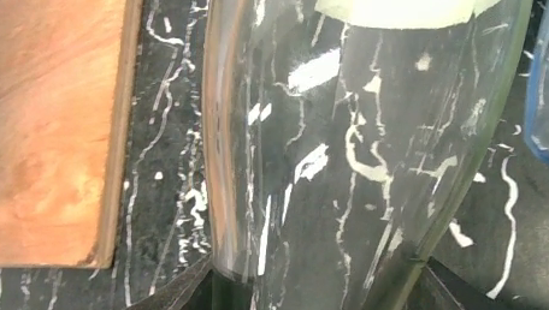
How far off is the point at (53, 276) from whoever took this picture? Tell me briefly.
Roughly 32.5cm from the viewpoint.

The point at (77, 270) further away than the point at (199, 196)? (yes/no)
yes

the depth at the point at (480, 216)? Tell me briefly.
About 17.5cm.

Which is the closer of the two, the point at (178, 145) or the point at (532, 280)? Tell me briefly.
I'd say the point at (532, 280).

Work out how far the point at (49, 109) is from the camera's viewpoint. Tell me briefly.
Close to 34.5cm.

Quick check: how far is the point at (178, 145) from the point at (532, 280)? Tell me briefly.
It's about 18.6cm.

